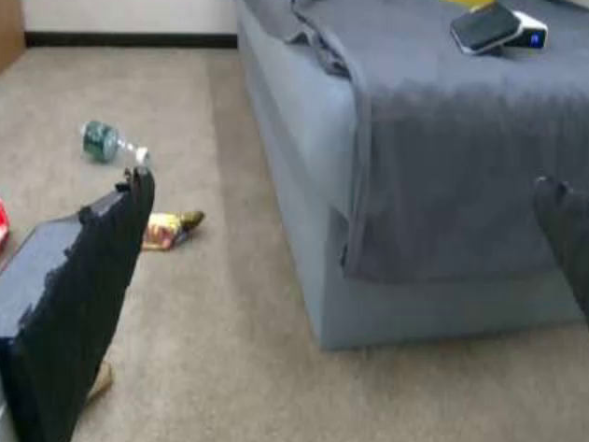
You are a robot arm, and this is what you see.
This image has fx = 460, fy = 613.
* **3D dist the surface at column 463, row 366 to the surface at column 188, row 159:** 72.6 cm
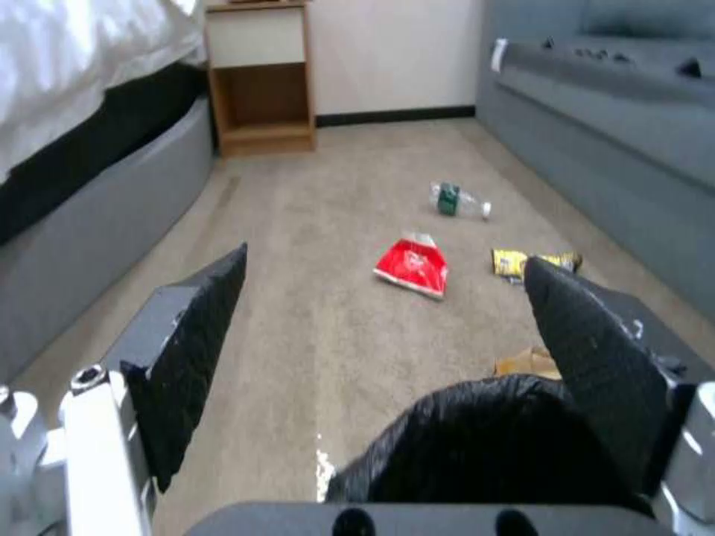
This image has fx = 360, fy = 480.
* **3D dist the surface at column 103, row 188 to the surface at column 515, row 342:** 91.5 cm
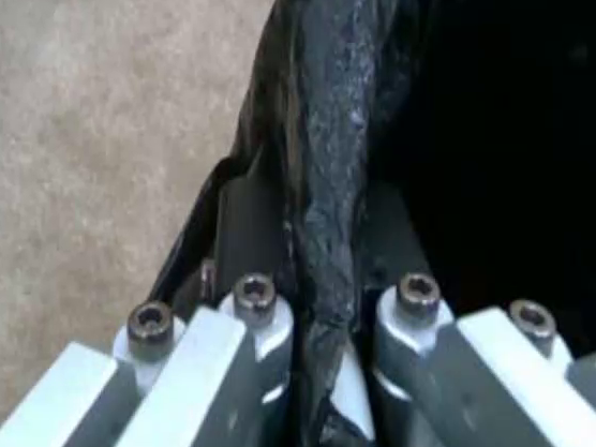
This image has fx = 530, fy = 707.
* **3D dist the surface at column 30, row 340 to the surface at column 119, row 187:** 15.6 cm
